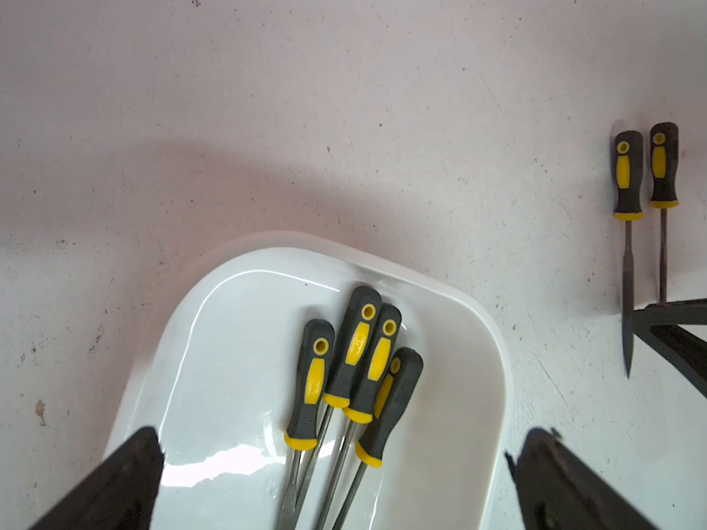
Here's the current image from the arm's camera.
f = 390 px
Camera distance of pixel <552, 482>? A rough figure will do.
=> 85 mm or so.
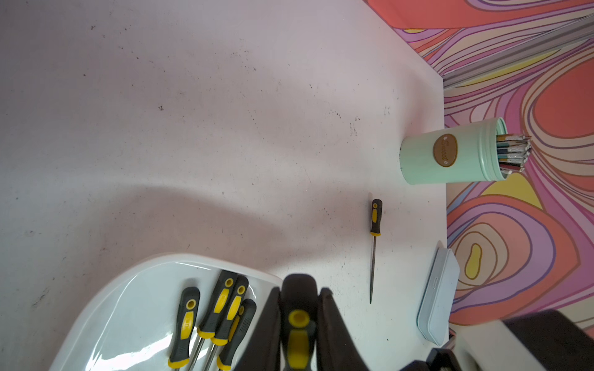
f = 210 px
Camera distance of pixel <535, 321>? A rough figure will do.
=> 103 mm or so.
